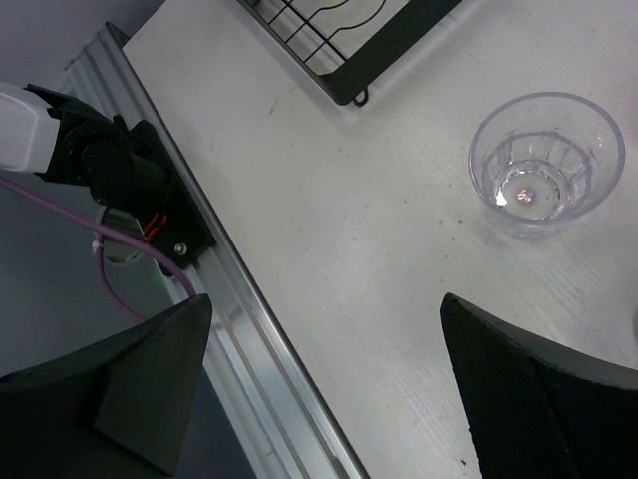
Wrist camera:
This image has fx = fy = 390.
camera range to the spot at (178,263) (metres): 0.413
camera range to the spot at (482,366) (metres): 0.107
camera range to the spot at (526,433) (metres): 0.083
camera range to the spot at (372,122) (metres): 0.375
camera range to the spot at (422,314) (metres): 0.327
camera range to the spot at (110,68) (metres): 0.535
